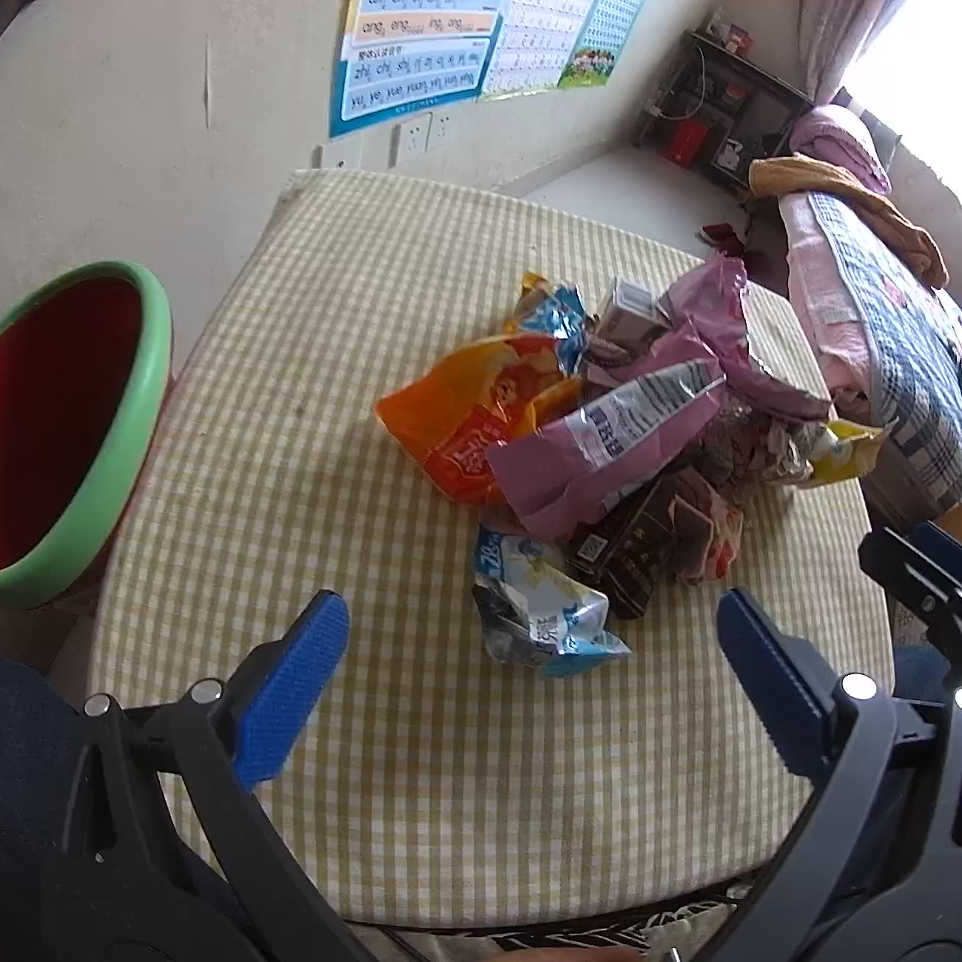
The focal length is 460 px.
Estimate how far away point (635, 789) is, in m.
0.184
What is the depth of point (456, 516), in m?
0.227
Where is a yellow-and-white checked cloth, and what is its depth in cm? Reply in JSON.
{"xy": [390, 778], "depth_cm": 15.8}
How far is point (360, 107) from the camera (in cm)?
47.8
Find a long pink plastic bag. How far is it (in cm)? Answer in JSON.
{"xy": [604, 452], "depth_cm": 19.1}
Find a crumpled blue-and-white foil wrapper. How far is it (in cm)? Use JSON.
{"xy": [545, 615], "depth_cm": 16.7}
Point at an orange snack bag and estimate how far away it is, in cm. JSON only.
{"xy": [471, 430], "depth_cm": 22.2}
